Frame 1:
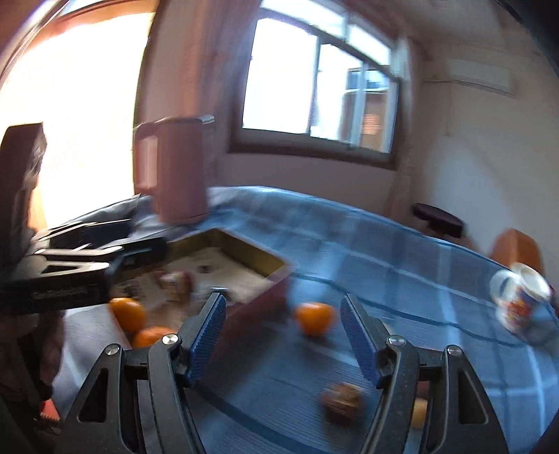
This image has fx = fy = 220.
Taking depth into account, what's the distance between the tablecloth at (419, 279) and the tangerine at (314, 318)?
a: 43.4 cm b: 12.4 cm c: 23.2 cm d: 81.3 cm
c
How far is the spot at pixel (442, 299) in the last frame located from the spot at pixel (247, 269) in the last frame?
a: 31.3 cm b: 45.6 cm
a
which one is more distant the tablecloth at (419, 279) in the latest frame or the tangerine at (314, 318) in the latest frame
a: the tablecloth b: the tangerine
a
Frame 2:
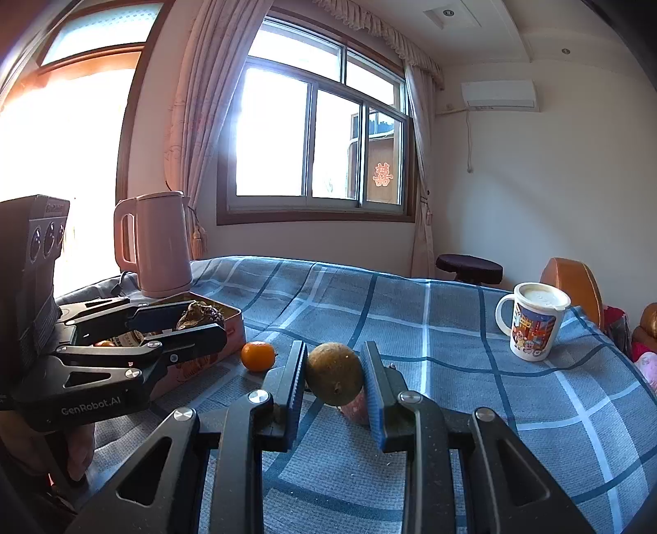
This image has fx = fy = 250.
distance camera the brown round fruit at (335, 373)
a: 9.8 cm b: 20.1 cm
a
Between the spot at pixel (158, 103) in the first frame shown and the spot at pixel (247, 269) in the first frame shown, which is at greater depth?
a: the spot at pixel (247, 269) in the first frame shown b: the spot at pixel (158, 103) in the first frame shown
b
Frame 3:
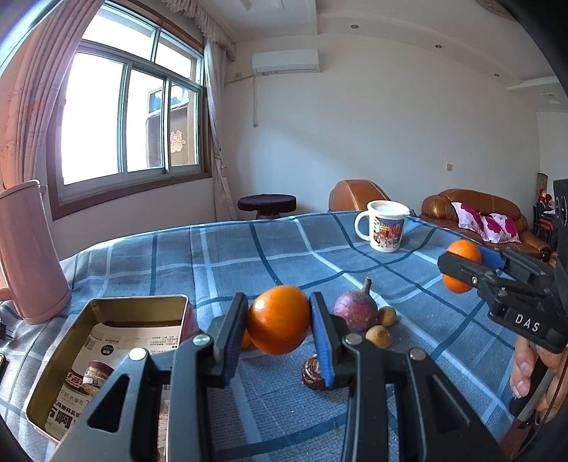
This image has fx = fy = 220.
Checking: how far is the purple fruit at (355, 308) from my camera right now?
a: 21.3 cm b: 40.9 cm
a
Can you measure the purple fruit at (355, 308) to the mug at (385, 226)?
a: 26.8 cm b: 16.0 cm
a
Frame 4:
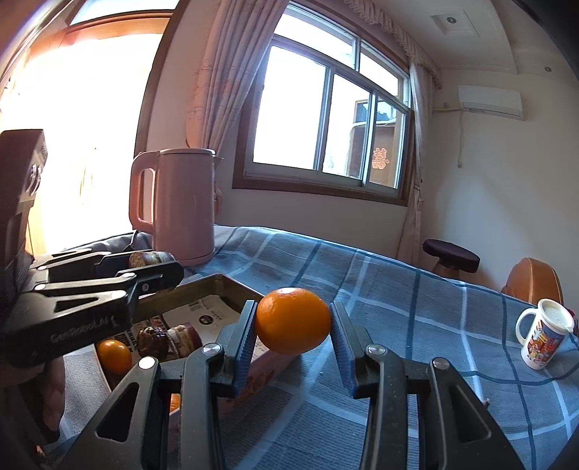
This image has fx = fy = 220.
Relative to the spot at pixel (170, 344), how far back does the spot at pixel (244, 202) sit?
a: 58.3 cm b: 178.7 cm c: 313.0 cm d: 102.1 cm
d
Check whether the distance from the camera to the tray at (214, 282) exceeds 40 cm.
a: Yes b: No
b
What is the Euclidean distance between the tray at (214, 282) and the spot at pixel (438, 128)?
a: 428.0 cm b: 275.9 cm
b
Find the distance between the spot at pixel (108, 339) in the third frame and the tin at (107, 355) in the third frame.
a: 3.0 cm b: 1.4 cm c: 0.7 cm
a
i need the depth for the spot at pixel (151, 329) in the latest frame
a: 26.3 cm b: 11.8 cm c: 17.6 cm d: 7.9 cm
c
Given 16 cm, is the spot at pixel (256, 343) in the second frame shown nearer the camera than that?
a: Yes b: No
b
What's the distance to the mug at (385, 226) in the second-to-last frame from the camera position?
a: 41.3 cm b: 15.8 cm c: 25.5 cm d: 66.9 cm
a
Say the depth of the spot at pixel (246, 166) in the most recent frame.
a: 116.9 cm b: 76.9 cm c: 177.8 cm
a
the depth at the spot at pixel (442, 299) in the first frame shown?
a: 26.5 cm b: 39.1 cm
a
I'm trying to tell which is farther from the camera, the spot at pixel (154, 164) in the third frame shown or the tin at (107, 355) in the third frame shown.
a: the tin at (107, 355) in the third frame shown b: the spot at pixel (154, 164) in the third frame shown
b
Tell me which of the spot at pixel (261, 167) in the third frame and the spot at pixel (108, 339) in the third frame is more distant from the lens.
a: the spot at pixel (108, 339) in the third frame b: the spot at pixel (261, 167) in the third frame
b
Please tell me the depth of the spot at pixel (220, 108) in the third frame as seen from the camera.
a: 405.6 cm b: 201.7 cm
b
